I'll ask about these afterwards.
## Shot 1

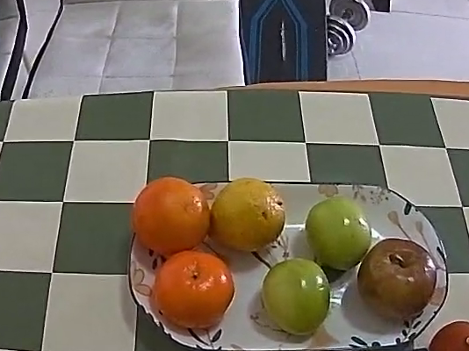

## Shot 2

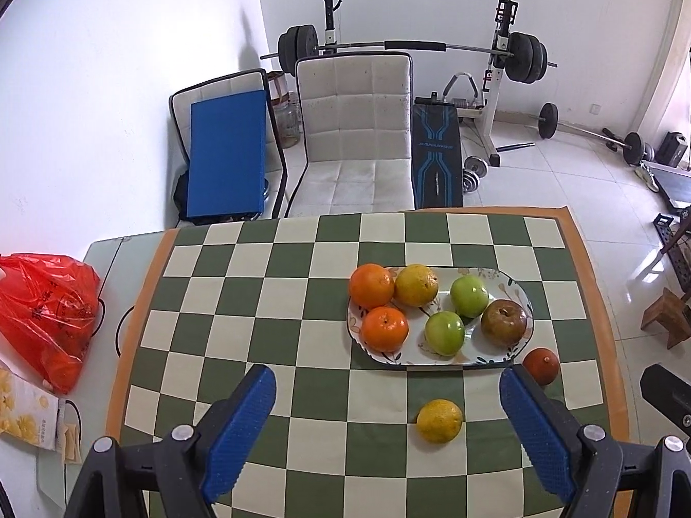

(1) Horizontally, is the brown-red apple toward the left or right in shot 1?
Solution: right
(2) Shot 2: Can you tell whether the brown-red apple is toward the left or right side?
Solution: right
